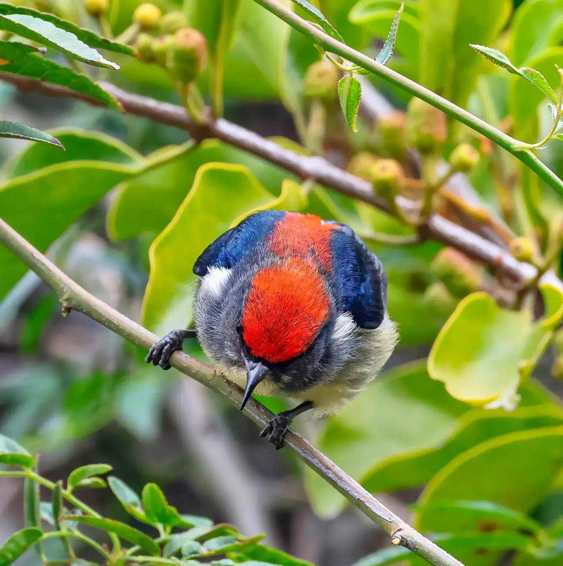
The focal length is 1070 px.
Say the depth of the green leaf seen at (176, 189). Use a full sentence.

Relative to the camera, the green leaf seen at (176, 189) sits at a depth of 22.6 centimeters.

Tell me how far into the scene the unripe fruit seen at (425, 126) sits, measured from the camera. Use a full sentence.

The camera is separated from the unripe fruit seen at (425, 126) by 21.3 centimeters.

Which sits in front relative to the camera, the yellow-green leaf seen at (193, 238) or the surface at (114, 378)? Use a full sentence.

Of the yellow-green leaf seen at (193, 238) and the surface at (114, 378), nearest the camera position is the yellow-green leaf seen at (193, 238).

What's the range from the camera to the surface at (400, 388)? Use a full sentence.

Measured from the camera, the surface at (400, 388) is 24.0 centimeters away.

Give the depth of the surface at (357, 303) relative to the camera. Use a full sentence.

The distance from the camera to the surface at (357, 303) is 21.6 centimeters.

Is the separation between the surface at (350, 416) and the camera under 17 centimeters? (yes/no)

no

How far does the green leaf seen at (176, 189) sit from the unripe fruit seen at (425, 126)? Use a full sentence.

The direct distance between the unripe fruit seen at (425, 126) and the green leaf seen at (176, 189) works out to 5.4 centimeters.

